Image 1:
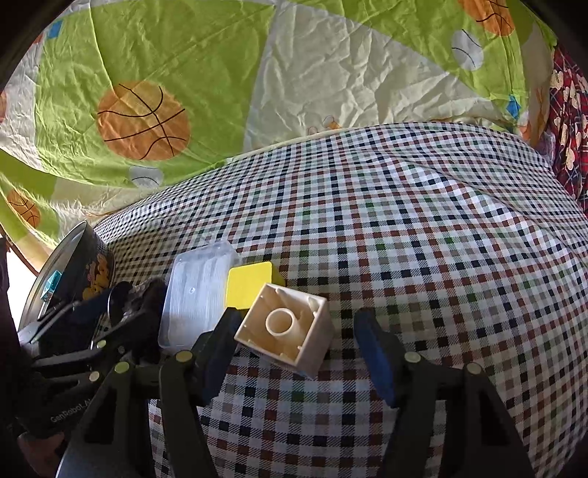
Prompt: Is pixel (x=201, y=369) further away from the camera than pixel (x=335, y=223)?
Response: Nope

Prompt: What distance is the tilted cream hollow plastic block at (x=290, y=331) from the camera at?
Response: 9 cm

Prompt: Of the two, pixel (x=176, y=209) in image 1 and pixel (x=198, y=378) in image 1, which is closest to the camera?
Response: Pixel (x=198, y=378) in image 1

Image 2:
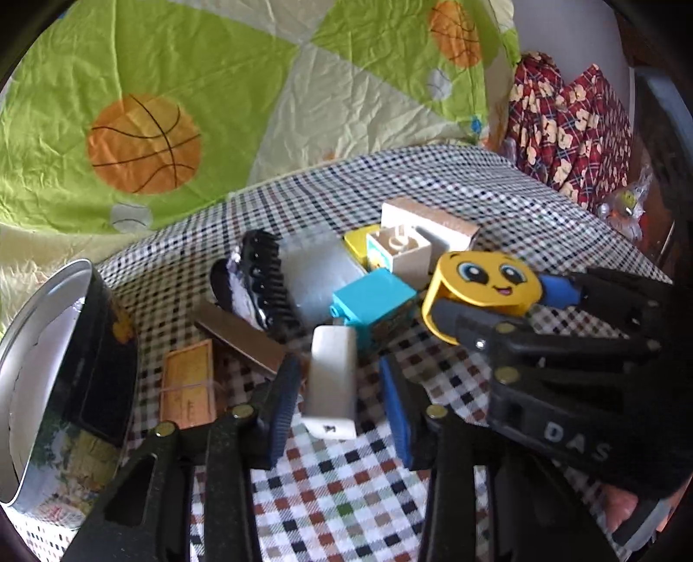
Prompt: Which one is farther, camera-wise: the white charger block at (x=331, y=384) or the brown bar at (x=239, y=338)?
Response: The brown bar

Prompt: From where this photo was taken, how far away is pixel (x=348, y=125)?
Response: 36 cm

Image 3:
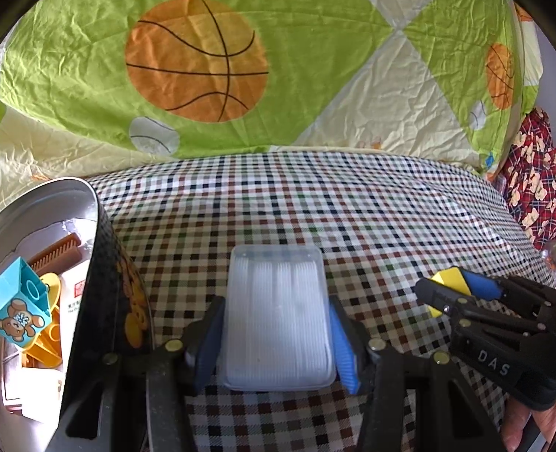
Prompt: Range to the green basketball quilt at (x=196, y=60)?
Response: 18 cm

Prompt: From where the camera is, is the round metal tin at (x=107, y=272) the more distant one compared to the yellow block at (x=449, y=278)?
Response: Nope

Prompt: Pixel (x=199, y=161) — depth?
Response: 27 cm

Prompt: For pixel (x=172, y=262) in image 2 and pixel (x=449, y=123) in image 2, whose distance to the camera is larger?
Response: Pixel (x=449, y=123) in image 2

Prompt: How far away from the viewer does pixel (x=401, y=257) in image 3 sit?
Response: 18 cm

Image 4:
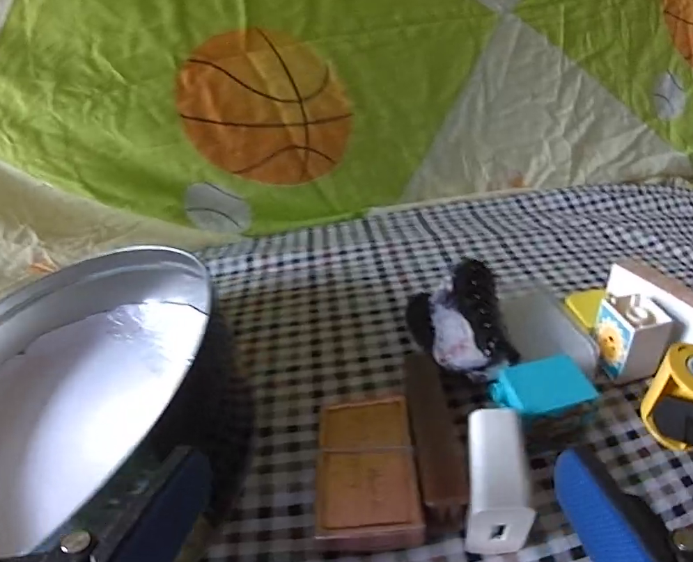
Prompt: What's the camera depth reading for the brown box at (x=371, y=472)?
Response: 16 cm

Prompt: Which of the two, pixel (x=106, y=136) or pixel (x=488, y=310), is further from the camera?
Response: Pixel (x=106, y=136)

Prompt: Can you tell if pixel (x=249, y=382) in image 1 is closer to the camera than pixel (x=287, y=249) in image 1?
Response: Yep

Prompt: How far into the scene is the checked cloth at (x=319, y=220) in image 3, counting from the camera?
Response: 21 cm

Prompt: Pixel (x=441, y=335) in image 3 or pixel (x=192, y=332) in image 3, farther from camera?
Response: Pixel (x=441, y=335) in image 3

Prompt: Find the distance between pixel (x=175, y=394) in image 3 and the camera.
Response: 5 cm

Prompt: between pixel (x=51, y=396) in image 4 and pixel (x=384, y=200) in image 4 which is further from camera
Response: Pixel (x=384, y=200) in image 4

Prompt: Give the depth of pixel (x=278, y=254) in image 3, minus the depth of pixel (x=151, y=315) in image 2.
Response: -8 cm

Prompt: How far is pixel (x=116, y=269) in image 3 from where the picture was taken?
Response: 9 cm

